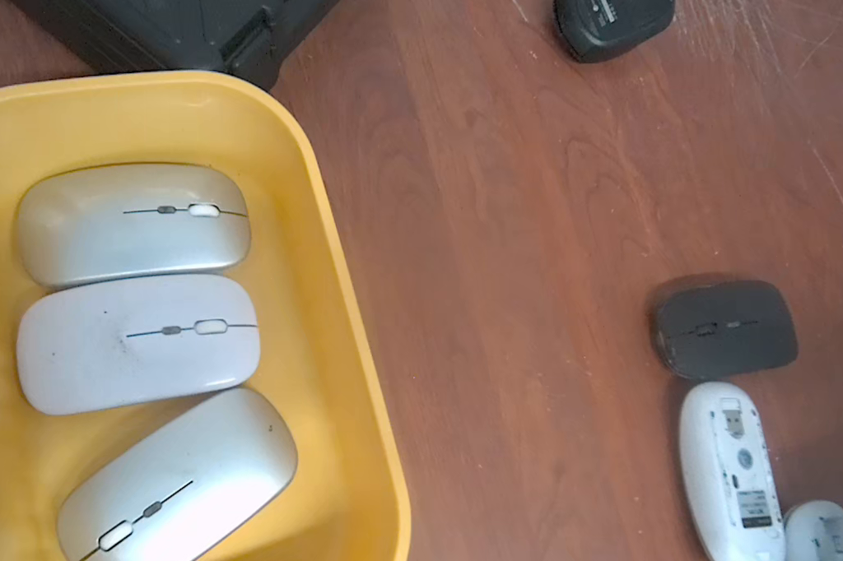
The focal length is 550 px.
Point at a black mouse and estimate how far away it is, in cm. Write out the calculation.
Pixel: (724, 326)
Edges: (714, 284), (732, 375)
Size in pixels = √((732 − 714)² + (375 − 284)²) = 93 px
Real size ≈ 5.8 cm
Depth = focal length × real size / size in pixels = 550 × 5.8 / 93 = 34.3 cm
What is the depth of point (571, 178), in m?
0.382
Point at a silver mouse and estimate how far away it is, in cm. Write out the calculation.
Pixel: (175, 494)
Edges: (140, 441), (214, 545)
Size in pixels = √((214 − 140)² + (545 − 441)²) = 128 px
Real size ≈ 5.6 cm
Depth = focal length × real size / size in pixels = 550 × 5.6 / 128 = 24.1 cm
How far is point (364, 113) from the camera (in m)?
0.353
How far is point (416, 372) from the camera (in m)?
0.323
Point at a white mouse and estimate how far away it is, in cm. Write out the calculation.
Pixel: (137, 340)
Edges: (127, 280), (146, 402)
Size in pixels = √((146 − 127)² + (402 − 280)²) = 123 px
Real size ≈ 5.6 cm
Depth = focal length × real size / size in pixels = 550 × 5.6 / 123 = 25.0 cm
